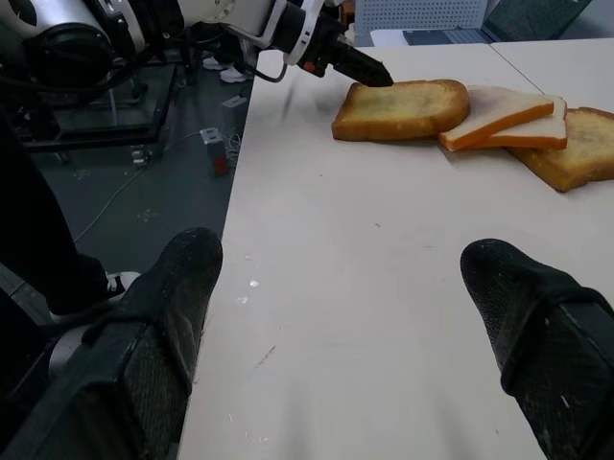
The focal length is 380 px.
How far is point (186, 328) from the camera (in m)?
0.077
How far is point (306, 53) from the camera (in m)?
0.408
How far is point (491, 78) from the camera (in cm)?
52.0
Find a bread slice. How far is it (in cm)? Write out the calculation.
Position in the image: (404, 110)
Opposite edges: (339, 113), (468, 107)
Apparent size = sqrt((468 - 339)**2 + (113 - 107)**2) = 129 px
Actual size ~ 13.5 cm
Depth = focal length * actual size / apparent size = 380 * 13.5 / 129 = 39.8 cm
